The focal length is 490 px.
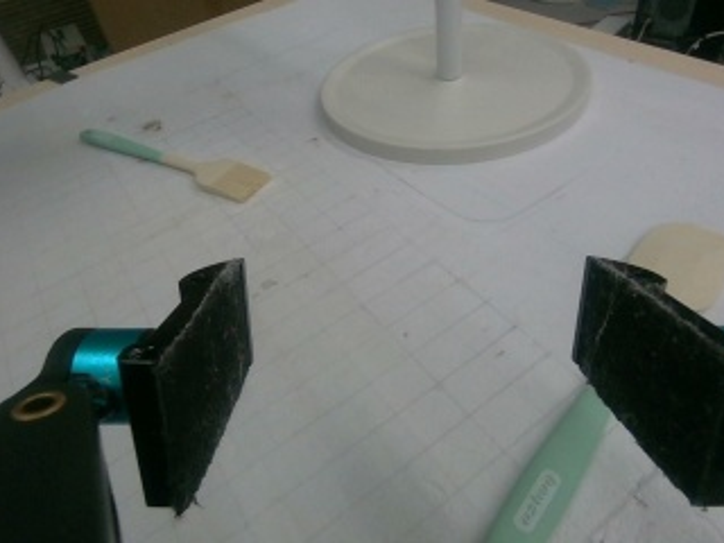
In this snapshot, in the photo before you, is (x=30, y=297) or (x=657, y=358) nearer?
(x=657, y=358)

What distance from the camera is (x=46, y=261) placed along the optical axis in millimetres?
314

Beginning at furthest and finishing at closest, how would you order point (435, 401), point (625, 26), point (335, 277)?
point (625, 26) > point (335, 277) > point (435, 401)

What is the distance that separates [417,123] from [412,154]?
3.3 centimetres

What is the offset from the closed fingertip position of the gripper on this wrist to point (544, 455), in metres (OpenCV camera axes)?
(0.060, 0.064, 0.073)

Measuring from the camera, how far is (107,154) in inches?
15.70

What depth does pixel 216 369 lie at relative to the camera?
85mm

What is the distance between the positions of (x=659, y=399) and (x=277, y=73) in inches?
17.90

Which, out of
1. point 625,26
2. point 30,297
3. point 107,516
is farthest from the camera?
point 625,26

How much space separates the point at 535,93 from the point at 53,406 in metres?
0.363

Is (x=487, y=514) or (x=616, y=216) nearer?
(x=487, y=514)

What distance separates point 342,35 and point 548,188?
0.318 metres

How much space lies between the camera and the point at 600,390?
0.096 meters

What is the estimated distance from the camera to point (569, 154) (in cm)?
31.6

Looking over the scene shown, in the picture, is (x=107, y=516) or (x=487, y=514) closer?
(x=107, y=516)

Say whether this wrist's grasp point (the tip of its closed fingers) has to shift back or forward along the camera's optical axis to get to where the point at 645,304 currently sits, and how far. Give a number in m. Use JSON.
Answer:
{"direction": "back", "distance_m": 0.031}

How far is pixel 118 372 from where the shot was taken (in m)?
0.072

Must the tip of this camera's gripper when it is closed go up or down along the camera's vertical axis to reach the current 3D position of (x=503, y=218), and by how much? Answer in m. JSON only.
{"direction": "up", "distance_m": 0.037}

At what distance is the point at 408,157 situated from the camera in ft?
1.087

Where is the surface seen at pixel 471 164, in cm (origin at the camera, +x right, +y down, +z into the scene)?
(7.2, -7.1, 32.3)

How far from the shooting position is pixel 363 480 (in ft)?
0.628

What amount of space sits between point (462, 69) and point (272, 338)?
276mm

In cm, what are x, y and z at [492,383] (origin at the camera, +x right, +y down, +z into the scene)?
(5.6, 4.8, 21.3)

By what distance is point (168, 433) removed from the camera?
0.067 meters

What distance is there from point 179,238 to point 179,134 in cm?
13.8

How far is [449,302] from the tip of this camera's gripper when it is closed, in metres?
0.139

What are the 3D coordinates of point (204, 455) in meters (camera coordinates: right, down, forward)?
(-0.025, 0.030, 0.079)
